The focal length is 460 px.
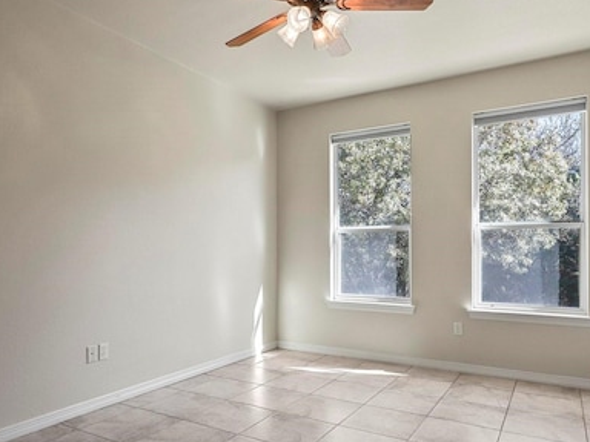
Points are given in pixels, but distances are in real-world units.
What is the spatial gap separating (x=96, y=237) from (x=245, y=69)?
189 cm

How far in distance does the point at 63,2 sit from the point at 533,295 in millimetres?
4082

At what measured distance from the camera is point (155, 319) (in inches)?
139

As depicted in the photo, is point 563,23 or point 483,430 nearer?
point 483,430

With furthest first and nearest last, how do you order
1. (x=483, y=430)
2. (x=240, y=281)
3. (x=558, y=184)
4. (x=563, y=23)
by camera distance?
(x=240, y=281) → (x=558, y=184) → (x=563, y=23) → (x=483, y=430)

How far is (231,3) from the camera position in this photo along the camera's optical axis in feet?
9.55

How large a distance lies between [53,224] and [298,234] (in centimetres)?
259

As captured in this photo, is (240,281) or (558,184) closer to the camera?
(558,184)

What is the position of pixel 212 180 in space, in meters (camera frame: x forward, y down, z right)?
(4.16, -0.36, -0.75)

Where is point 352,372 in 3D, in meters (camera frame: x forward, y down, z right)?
(4.00, 1.35, 0.51)

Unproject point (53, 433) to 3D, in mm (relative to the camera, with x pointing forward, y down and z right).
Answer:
(2664, 1285, -1458)

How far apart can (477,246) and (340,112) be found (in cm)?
189

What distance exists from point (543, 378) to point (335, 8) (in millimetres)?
3215

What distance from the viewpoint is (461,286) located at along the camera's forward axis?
13.2ft

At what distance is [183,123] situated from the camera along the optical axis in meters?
3.87

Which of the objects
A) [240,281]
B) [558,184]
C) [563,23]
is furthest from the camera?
[240,281]

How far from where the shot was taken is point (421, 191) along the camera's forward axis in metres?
4.25

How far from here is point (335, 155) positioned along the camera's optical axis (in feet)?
15.8

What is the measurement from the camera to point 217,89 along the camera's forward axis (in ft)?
13.9

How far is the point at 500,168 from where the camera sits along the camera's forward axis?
3986mm

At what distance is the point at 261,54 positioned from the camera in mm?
3653

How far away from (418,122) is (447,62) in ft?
2.06

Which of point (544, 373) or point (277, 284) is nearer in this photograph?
point (544, 373)
